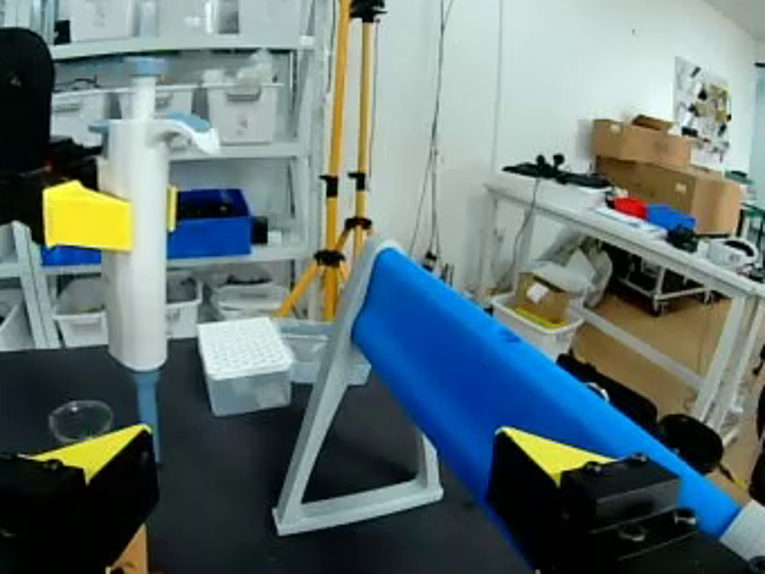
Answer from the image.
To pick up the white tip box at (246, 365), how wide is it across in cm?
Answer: ~10.9 cm.
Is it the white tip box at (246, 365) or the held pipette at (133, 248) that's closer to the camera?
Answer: The held pipette.
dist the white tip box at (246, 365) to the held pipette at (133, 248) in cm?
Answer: ~38.0 cm.
